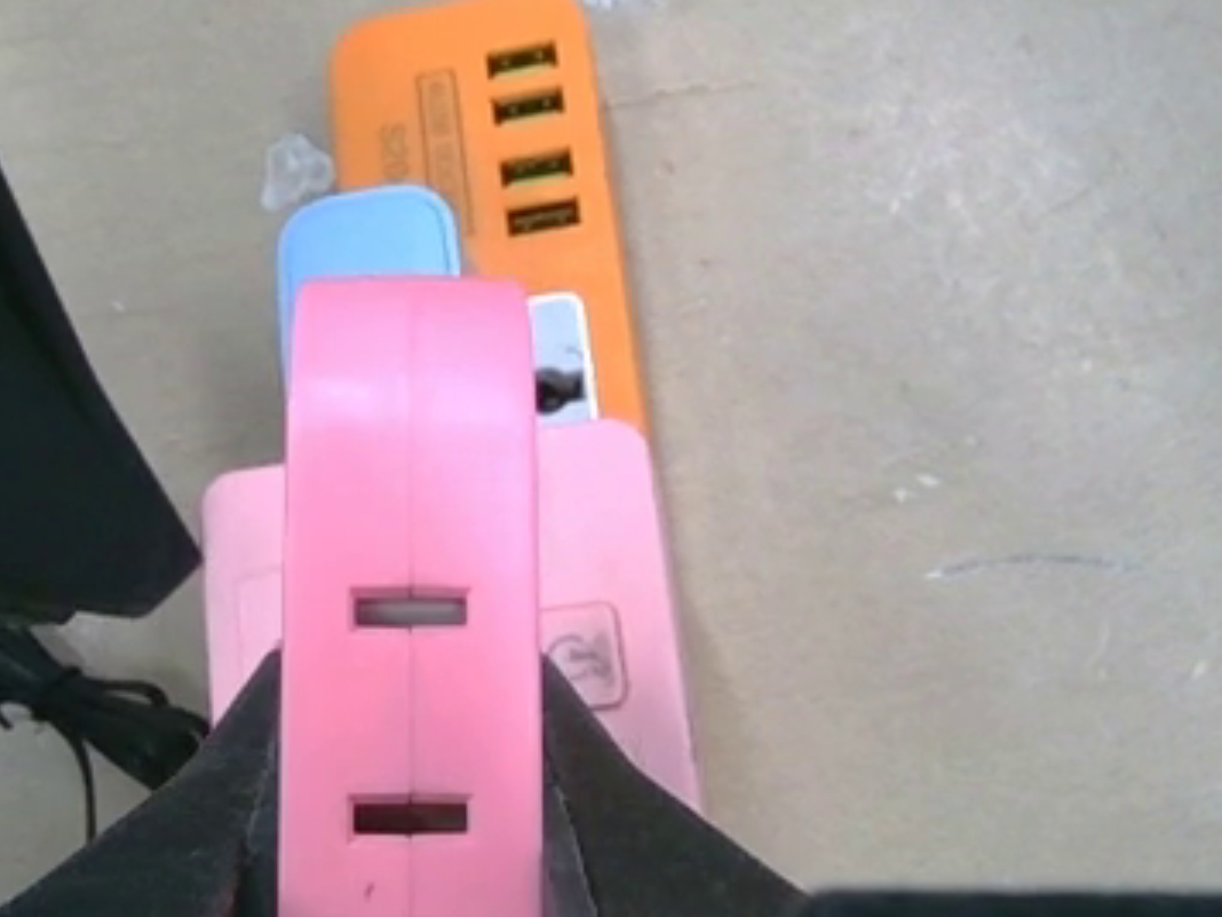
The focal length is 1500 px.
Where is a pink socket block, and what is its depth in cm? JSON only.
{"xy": [410, 784], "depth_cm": 9.0}
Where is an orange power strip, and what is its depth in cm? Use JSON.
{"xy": [471, 115], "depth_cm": 26.9}
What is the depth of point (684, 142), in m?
0.294
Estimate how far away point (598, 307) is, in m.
0.252
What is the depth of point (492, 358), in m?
0.098
